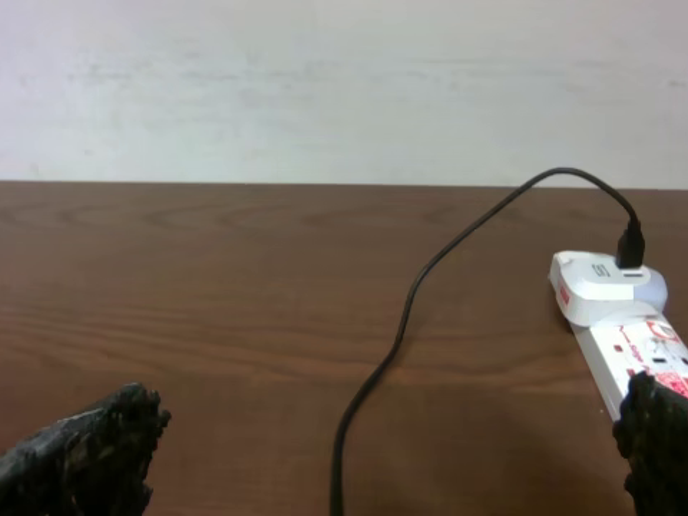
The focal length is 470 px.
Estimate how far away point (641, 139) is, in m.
0.570
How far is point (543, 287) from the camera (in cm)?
40.8
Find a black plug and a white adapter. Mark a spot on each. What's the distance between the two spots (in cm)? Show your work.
Black plug: pixel (629, 257), depth ≈ 32.7 cm
White adapter: pixel (609, 298), depth ≈ 32.0 cm
Difference in the image plane ≈ 3.4 cm
Depth difference = 32.7 - 32.0 = 0.7 cm
Total distance = √(difference in the image plane² + depth difference²) = √(3.4² + 0.7²) = 3.5 cm
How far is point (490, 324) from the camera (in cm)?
36.9
